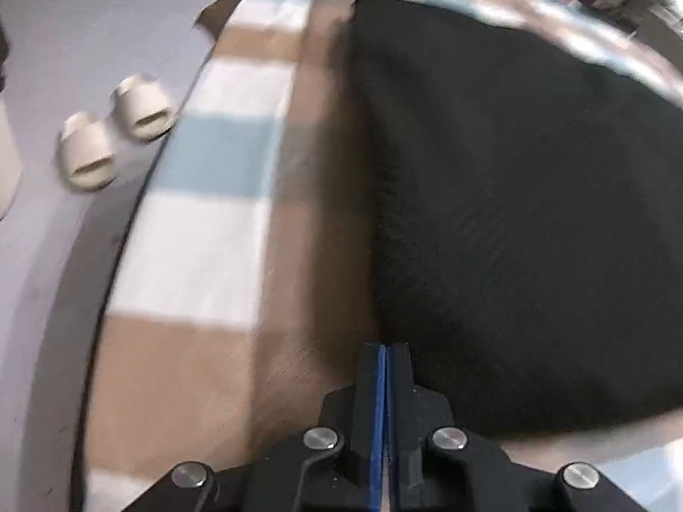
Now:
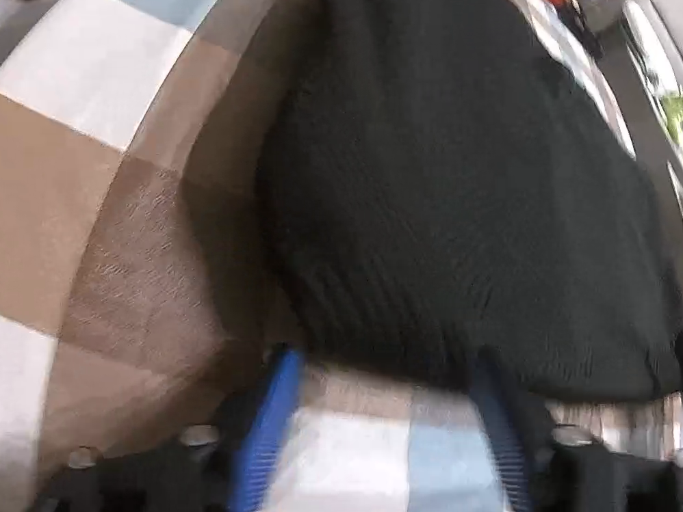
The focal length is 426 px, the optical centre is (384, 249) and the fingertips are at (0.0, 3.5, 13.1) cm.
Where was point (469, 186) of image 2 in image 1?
[560, 238]
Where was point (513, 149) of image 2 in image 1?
[589, 179]
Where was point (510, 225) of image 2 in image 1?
[611, 255]
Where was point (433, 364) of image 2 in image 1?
[585, 409]
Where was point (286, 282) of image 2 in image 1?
[436, 389]
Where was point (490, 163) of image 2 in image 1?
[572, 205]
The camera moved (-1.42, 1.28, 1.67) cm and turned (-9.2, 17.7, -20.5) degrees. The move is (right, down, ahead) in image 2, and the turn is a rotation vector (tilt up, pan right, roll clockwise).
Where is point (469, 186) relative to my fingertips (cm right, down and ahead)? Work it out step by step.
Match in image 1: (560, 238)
Lens distortion: too large to triangulate
Depth ≈ 22.2 cm
Right of the camera = (x - centre x) × depth / focal length = (469 - 384) × 22.2 / 426 = 4.4 cm
Down from the camera = (y - centre y) × depth / focal length = (186 - 249) × 22.2 / 426 = -3.3 cm
From the fingertips = (right, down, depth) - fingertips = (4.4, -3.3, 22.2) - (0.0, 3.5, 13.1) = (4.4, -6.8, 9.1) cm
Between the fingers? no
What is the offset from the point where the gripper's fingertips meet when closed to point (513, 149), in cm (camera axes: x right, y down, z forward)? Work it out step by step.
Match in image 1: (589, 179)
Lens distortion: too large to triangulate
Depth ≈ 27.9 cm
Right of the camera ≈ 8.9 cm
Down from the camera ≈ -6.9 cm
From the fingertips = (right, down, depth) - fingertips = (8.9, -6.9, 27.9) - (0.0, 3.5, 13.1) = (8.9, -10.4, 14.8) cm
Between the fingers? no
